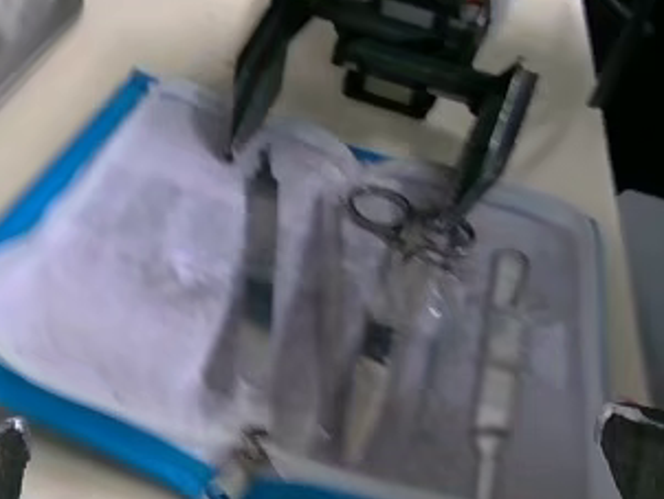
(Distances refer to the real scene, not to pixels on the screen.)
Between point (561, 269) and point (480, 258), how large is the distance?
0.096 ft

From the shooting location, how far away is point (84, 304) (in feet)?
0.775

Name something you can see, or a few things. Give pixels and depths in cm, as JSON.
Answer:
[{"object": "blue surgical instrument pack", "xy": [60, 357], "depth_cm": 21.9}]

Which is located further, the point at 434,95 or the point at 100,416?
the point at 434,95

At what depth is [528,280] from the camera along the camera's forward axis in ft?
0.963

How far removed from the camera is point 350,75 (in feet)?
1.172

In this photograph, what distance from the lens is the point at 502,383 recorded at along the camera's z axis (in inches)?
10.00

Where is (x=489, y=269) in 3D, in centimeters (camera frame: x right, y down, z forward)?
(5.1, 0.7, 29.4)

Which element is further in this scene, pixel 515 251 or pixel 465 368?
pixel 515 251

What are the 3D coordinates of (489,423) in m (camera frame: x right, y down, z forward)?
(0.043, 0.048, 0.241)

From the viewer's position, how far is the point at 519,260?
0.987 ft

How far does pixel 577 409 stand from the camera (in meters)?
0.253

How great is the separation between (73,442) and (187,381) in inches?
1.37

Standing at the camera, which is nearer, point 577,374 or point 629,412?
point 629,412

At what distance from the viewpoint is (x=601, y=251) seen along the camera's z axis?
1.044ft

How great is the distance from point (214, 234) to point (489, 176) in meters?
0.096

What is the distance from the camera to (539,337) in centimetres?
27.3

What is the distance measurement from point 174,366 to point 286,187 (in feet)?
0.308
